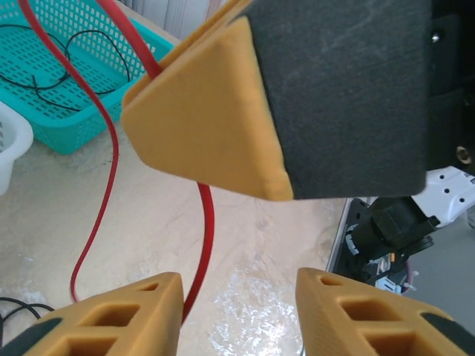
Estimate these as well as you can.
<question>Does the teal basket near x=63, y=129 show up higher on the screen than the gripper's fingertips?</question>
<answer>Yes.</answer>
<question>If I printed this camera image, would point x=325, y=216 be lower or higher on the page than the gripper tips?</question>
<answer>In the camera image, point x=325, y=216 appears higher than the gripper tips.</answer>
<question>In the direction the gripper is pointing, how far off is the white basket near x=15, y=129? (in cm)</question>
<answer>Approx. 22.0 cm.</answer>
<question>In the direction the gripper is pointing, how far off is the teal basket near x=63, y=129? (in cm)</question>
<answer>Approx. 24.4 cm.</answer>
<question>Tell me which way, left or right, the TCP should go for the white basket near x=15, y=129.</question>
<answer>For the white basket near x=15, y=129, it's left.</answer>
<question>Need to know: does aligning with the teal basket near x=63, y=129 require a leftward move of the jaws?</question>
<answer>Yes</answer>
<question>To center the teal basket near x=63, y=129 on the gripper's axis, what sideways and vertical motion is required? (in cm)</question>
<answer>Go 19.6 cm left and 2.3 cm down.</answer>
